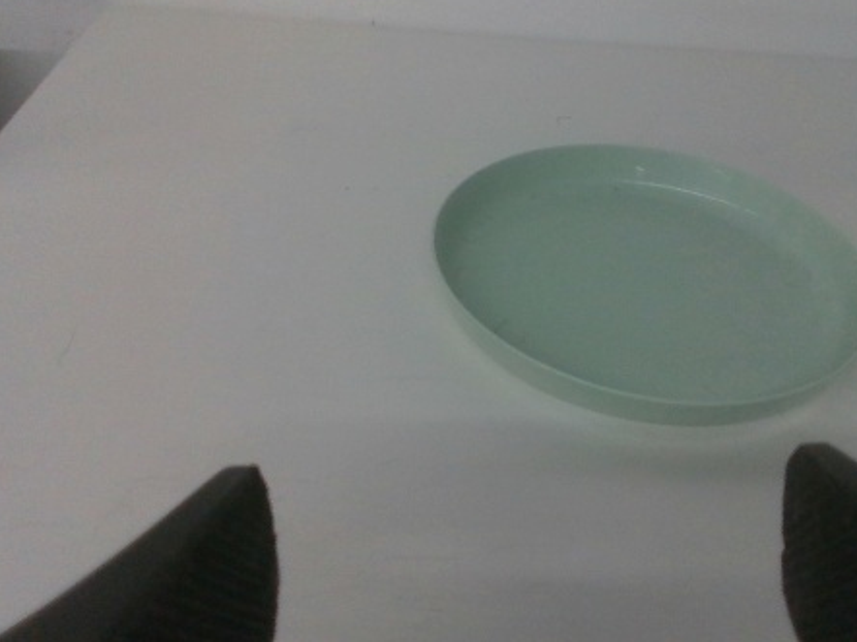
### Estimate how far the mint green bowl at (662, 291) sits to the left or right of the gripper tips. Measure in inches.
2.4 inches right

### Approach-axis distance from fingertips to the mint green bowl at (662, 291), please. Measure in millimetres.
248 millimetres

